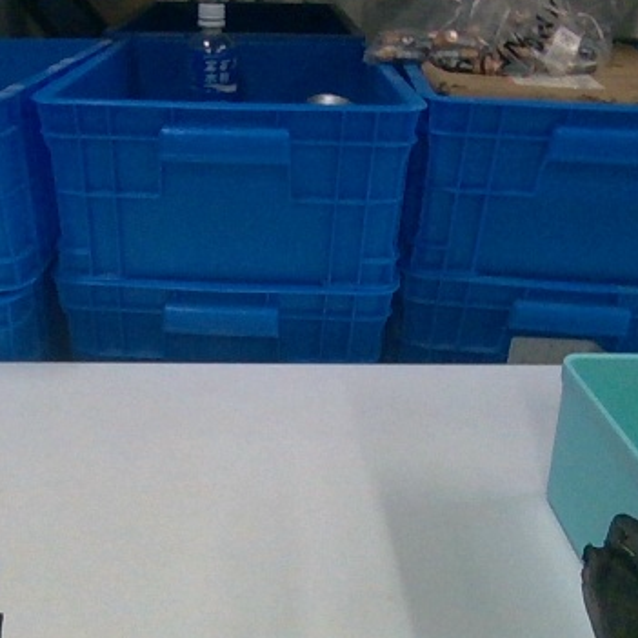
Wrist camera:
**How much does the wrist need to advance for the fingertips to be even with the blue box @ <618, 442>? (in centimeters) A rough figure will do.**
23

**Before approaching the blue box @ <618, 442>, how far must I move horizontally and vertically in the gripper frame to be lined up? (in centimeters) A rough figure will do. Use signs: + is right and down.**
[19, 15]

